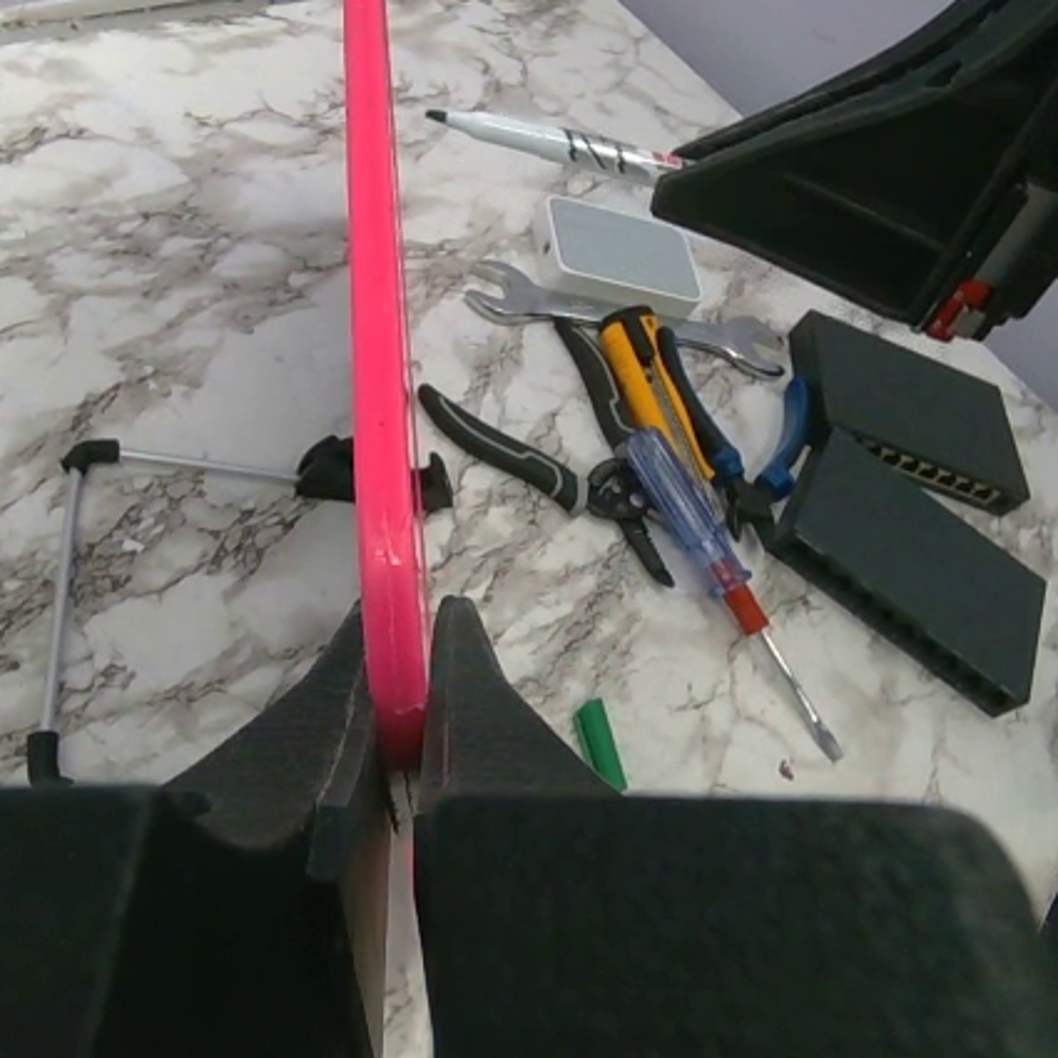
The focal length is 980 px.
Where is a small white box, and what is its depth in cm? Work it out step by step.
Position in the image: (598, 255)
Endpoints: (536, 239), (696, 275)
Size in the image = √((696 − 536)² + (275 − 239)²) = 164 px
Actual size ≈ 10.8 cm
Depth = focal length × actual size ÷ size in the image = 980 × 10.8 ÷ 164 = 64.5 cm
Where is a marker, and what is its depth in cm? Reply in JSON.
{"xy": [566, 148], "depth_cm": 28.4}
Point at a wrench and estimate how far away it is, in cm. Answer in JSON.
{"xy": [743, 337], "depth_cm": 63.8}
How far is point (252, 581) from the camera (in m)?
0.419
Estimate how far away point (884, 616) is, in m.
0.530
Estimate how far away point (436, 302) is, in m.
0.555
